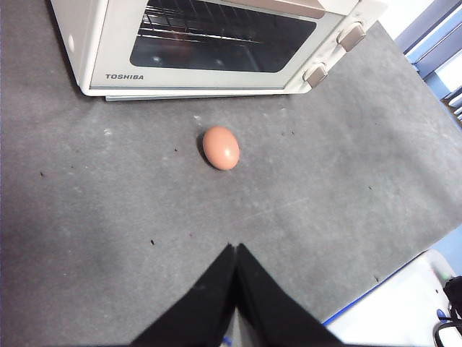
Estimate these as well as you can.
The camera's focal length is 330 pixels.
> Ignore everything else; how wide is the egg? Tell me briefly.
The width across the egg works out to 5 centimeters.
